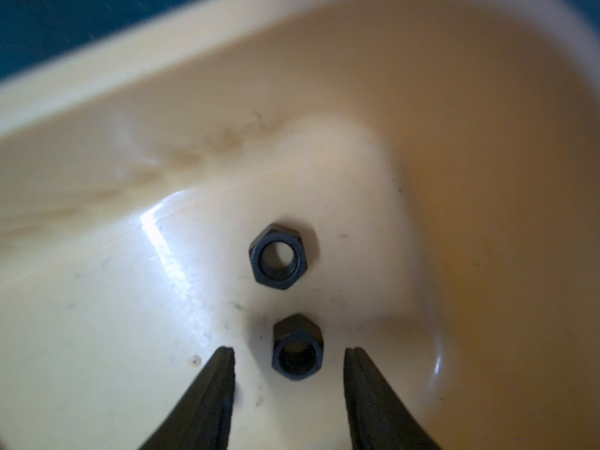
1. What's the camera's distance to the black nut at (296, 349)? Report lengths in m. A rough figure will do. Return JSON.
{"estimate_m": 0.11}
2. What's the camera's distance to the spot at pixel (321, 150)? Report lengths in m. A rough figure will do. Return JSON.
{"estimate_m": 0.10}
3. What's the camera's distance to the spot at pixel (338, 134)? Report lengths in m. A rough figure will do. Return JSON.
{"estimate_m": 0.10}
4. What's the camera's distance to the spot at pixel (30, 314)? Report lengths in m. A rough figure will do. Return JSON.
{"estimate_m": 0.09}
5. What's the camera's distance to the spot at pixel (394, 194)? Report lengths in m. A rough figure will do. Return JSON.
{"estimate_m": 0.11}
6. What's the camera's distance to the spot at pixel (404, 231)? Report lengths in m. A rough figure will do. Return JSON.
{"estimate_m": 0.11}
